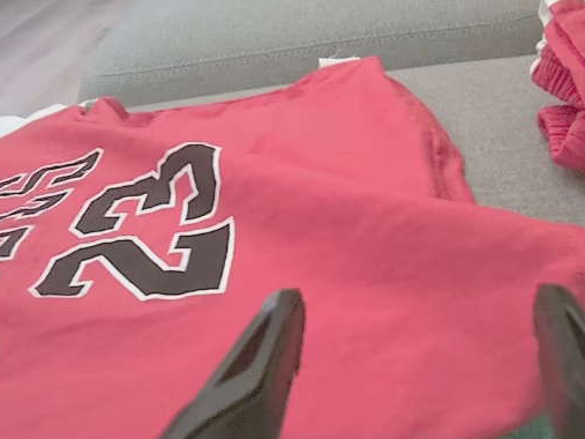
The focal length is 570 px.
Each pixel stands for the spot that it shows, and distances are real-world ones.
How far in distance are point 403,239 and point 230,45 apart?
496mm

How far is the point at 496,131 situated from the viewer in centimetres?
29.0

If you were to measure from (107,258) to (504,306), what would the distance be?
170mm

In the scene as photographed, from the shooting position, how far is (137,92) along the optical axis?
0.64 m

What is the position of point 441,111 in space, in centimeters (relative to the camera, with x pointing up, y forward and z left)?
(6.3, 32.4, -8.6)

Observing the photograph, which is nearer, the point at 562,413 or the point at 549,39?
the point at 562,413

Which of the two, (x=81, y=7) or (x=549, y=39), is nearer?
(x=549, y=39)

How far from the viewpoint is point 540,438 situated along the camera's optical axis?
15.1cm

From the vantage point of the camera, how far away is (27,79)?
1843mm

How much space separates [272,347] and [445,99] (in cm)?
28.1

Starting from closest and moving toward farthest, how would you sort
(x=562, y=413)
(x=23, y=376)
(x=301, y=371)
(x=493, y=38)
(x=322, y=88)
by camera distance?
(x=562, y=413), (x=301, y=371), (x=23, y=376), (x=322, y=88), (x=493, y=38)

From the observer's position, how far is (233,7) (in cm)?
67.8

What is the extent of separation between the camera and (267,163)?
24.7 cm

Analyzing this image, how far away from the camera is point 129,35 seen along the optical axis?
69.5 centimetres

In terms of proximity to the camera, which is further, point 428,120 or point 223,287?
point 428,120

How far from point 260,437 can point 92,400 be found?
128 mm

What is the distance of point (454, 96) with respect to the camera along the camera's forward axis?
341mm

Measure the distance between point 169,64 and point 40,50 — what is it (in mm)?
1629

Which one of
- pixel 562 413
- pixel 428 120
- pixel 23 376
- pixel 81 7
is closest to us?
pixel 562 413

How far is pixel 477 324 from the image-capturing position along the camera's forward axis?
161mm

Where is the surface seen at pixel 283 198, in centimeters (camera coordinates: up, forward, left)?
(0.8, 23.0, 0.3)

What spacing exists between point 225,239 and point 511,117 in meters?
0.17

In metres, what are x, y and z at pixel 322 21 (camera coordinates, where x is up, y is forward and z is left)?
(0.209, 0.623, -0.034)
